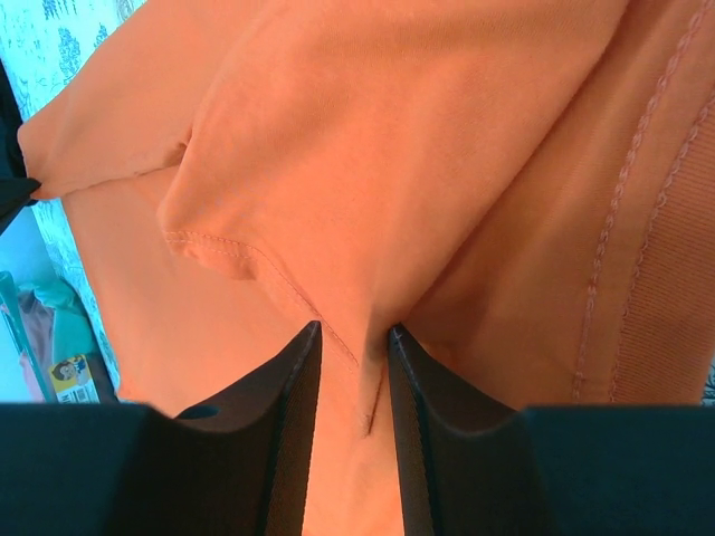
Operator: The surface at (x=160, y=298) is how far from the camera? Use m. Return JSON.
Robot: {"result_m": 0.36}
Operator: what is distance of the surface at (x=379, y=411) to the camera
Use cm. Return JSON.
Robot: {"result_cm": 18}
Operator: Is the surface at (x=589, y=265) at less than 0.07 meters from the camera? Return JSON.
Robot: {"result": false}
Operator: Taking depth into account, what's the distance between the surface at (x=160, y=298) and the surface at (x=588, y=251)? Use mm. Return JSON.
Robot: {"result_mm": 341}
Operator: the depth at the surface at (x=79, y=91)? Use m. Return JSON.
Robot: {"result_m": 0.31}
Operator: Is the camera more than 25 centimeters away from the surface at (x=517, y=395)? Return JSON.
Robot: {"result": false}
